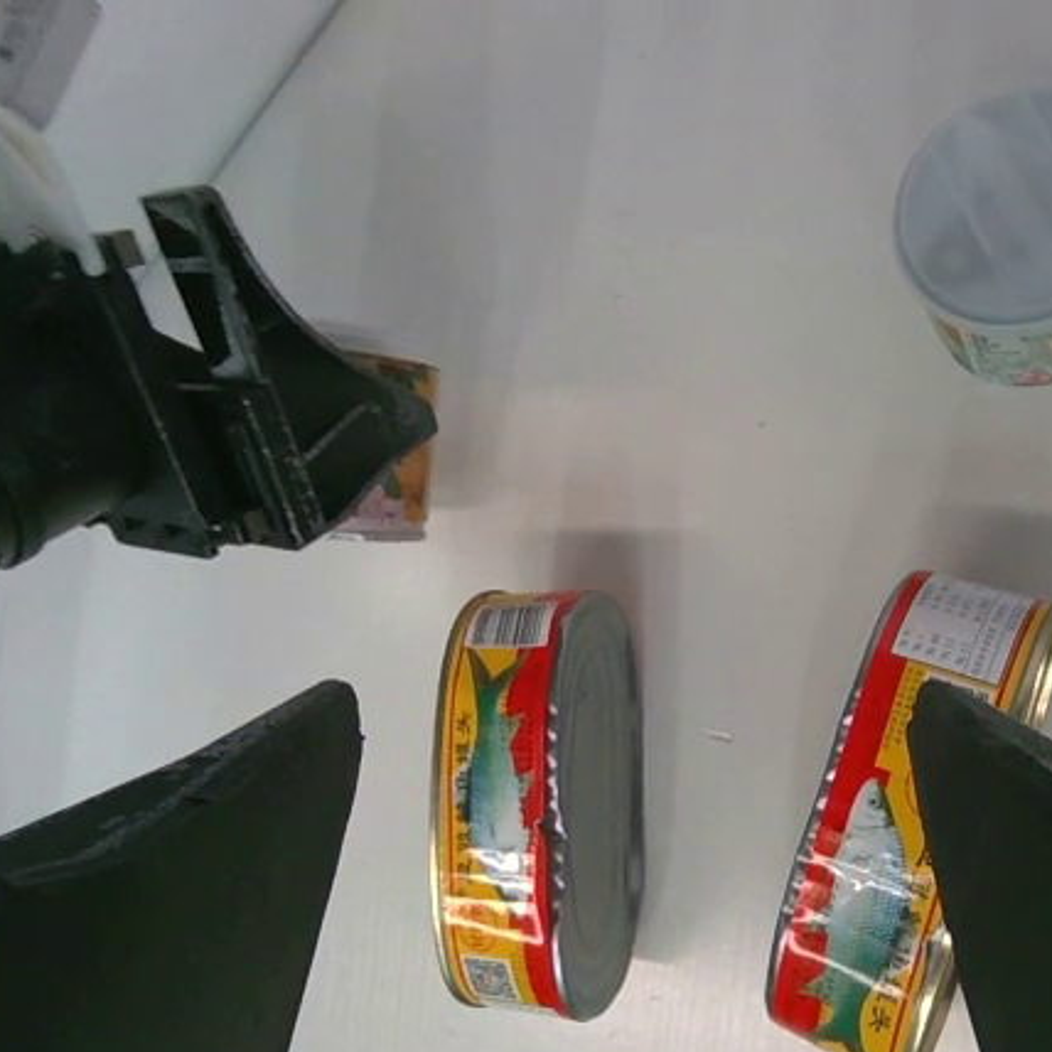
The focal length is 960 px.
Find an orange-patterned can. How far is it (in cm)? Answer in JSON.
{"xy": [534, 824], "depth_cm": 30.0}
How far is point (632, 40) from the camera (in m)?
0.391
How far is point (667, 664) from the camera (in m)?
0.360
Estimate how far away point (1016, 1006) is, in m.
0.106
